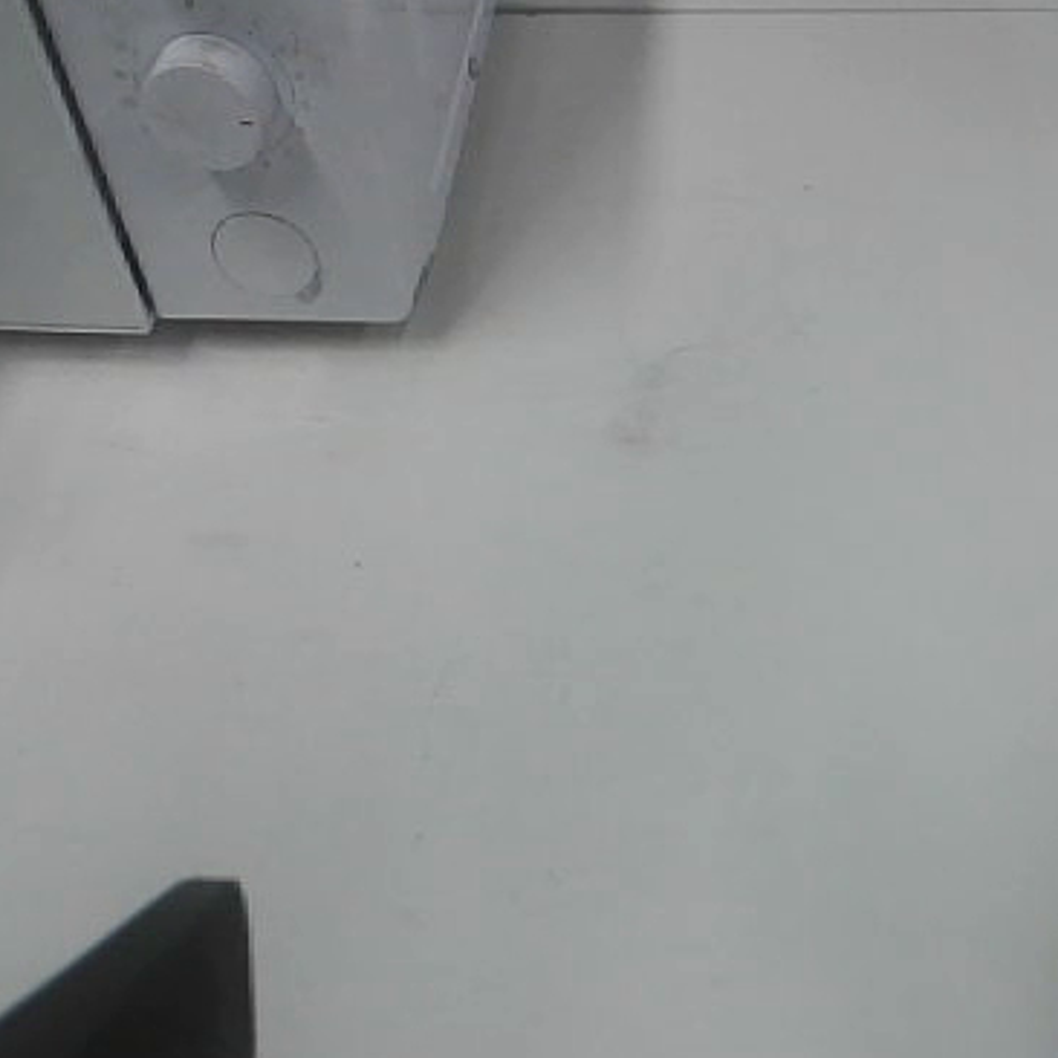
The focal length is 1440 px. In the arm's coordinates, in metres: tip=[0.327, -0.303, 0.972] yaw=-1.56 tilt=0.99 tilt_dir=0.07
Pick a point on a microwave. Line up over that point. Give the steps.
Microwave: pixel (287, 140)
Going straight down, the gripper lands: below the picture
Offset right in the picture ≈ -0.129 m
Offset up in the picture ≈ 0.344 m
Picture right, in the arm's axes = (cos(yaw), sin(yaw)) = (cos(-1.56), sin(-1.56)) = (0.011, -1.000)
Picture up, in the arm's axes = (-sin(yaw), cos(yaw)) = (1.000, 0.011)
Move = offset right × picture right + offset up × picture up = -0.129 × (0.011, -1.000) + 0.344 × (1.000, 0.011) = (0.343, 0.133) m
Goal = tip + move = (0.327, -0.303) + (0.343, 0.133) = (0.670, -0.170) m
Distance to move = √(0.343² + 0.133²) = 0.368 m
Lined up before the move (within 0.02 m)? 0.368 ≥ 0.02, so no
